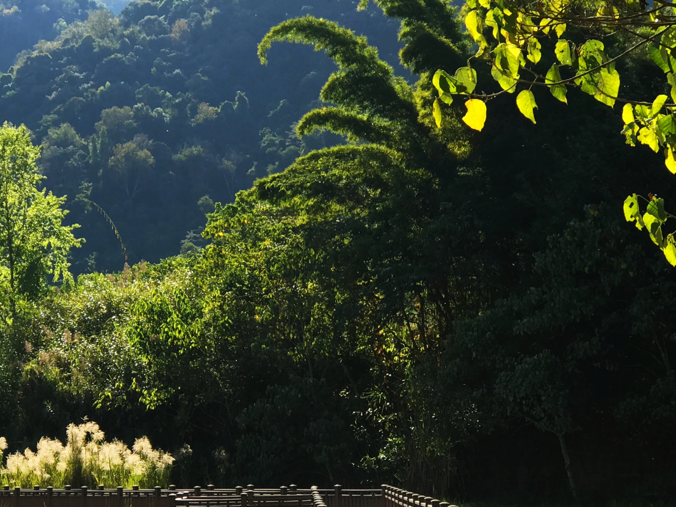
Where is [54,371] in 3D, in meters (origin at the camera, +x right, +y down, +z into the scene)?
(-11.76, 4.89, 41.17)

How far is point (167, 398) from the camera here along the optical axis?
37.3m

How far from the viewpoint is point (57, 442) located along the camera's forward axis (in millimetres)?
33107

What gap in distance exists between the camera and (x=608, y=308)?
90.7 ft

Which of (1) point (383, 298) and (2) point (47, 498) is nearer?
(2) point (47, 498)

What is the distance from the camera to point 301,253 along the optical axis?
1389 inches

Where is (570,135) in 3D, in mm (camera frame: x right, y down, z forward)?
(6719, -3383, 29691)

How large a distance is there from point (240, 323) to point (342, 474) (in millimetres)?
6709

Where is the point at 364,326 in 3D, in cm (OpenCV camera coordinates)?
(92, 259, 3563)

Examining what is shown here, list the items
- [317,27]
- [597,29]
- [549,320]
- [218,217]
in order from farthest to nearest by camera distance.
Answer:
[218,217] → [317,27] → [549,320] → [597,29]

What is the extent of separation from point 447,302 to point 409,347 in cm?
312

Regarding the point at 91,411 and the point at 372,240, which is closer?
the point at 372,240

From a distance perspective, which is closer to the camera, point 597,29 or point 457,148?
point 597,29

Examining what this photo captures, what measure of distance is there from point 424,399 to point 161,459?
9.09 meters

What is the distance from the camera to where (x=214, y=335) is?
3678cm

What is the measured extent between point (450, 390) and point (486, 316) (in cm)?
266

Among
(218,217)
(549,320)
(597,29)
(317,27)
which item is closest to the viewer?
(597,29)

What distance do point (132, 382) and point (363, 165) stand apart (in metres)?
12.8

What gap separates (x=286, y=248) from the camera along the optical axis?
118 feet

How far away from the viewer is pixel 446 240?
30.4 meters

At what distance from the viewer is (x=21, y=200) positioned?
174ft

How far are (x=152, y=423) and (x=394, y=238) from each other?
566 inches

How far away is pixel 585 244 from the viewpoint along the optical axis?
87.9 ft
